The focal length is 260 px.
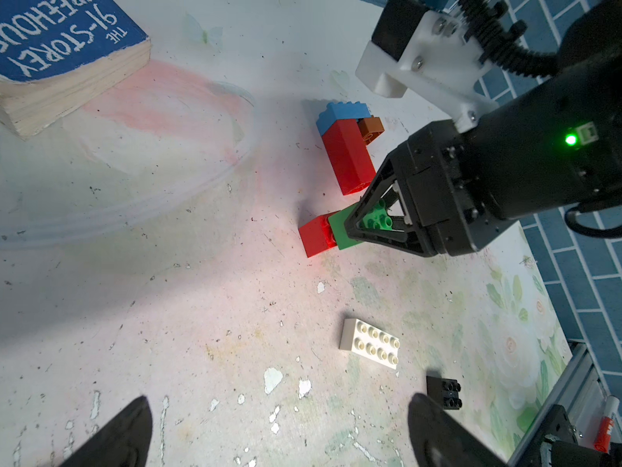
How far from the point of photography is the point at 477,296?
444mm

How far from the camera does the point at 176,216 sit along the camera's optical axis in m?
0.218

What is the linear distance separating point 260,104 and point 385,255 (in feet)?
0.753

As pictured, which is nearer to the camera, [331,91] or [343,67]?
[331,91]

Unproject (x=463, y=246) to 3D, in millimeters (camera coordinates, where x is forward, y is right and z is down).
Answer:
(151, 81, 8)

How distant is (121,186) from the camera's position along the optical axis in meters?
0.200

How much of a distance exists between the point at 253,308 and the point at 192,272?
0.063 meters

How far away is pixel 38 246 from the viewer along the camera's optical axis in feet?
0.528

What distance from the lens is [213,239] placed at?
0.231 m

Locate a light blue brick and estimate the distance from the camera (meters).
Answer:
[345, 113], 0.330 meters

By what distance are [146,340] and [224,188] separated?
141 millimetres

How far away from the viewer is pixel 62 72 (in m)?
0.168

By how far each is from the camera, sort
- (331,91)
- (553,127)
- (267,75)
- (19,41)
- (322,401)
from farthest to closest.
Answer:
(331,91)
(267,75)
(322,401)
(19,41)
(553,127)

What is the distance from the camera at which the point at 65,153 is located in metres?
0.184

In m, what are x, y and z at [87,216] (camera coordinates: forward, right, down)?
(0.181, -0.171, -0.012)

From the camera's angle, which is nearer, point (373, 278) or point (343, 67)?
point (373, 278)

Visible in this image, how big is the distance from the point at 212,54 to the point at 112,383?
0.306 metres

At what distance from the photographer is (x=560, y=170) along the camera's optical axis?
128 millimetres

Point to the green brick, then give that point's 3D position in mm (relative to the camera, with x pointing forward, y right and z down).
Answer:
(341, 234), at (246, 26, 2)
